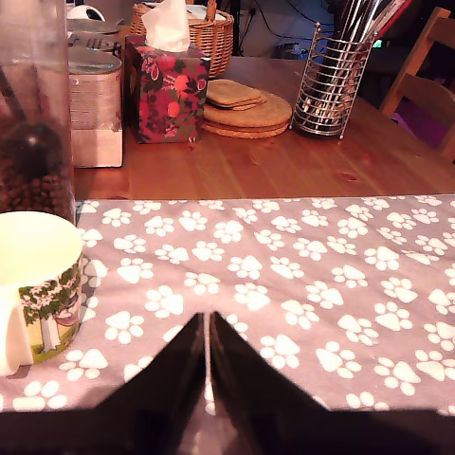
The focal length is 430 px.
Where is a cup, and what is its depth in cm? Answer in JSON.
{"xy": [13, 261], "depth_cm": 32.5}
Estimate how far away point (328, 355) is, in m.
0.331
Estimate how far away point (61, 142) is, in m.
0.366
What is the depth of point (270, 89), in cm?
88.6
